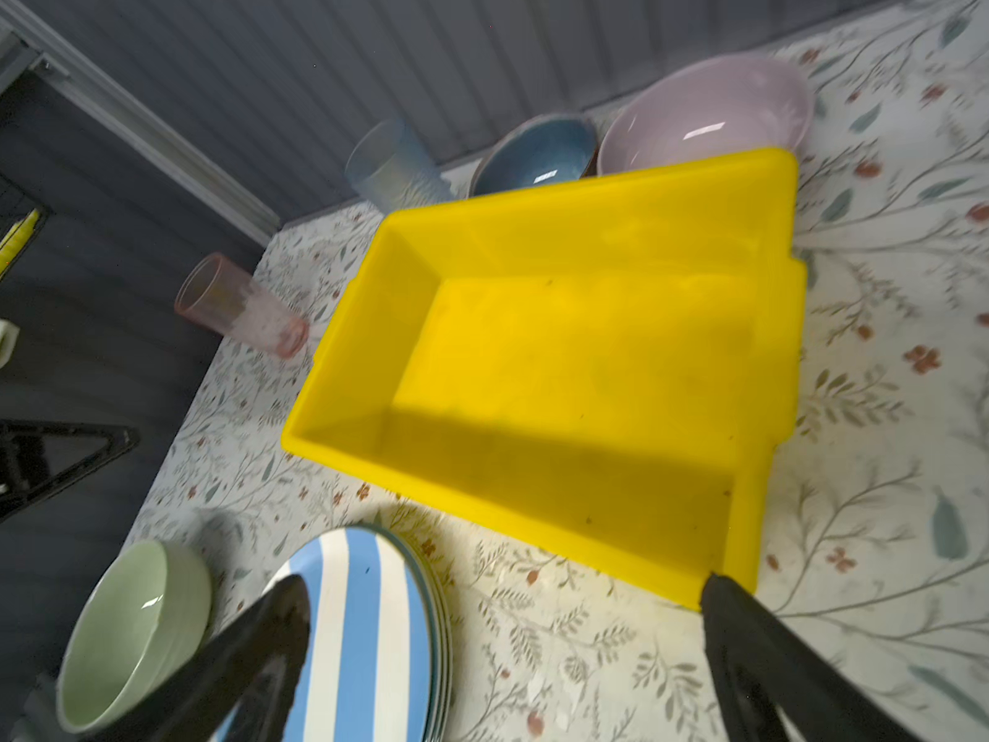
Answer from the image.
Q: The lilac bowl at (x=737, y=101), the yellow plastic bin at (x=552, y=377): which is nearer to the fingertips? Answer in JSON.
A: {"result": "yellow plastic bin"}
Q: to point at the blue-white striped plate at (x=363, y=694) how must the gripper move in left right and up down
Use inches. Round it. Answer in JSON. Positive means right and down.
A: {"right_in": -4, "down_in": 9}
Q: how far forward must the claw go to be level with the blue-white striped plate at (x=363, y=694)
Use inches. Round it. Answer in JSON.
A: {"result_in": 4}
